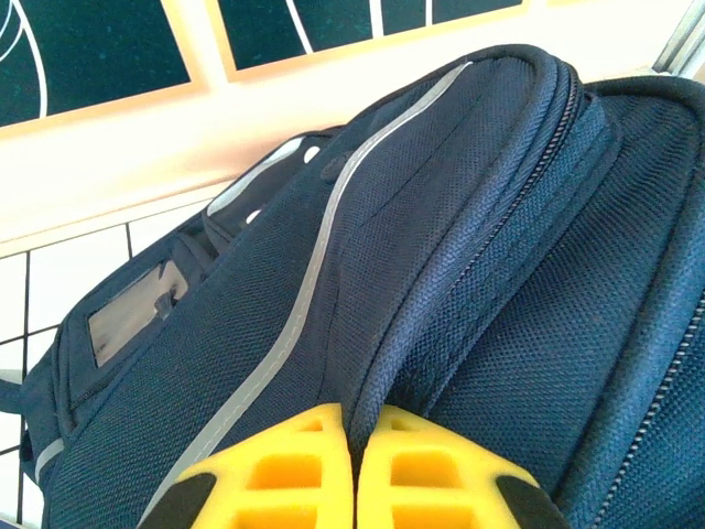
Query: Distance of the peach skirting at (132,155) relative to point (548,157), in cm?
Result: about 44.0 cm
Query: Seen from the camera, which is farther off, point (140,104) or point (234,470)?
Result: point (140,104)
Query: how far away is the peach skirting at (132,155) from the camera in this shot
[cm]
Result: about 43.8 cm
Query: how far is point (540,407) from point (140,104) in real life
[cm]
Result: about 43.0 cm
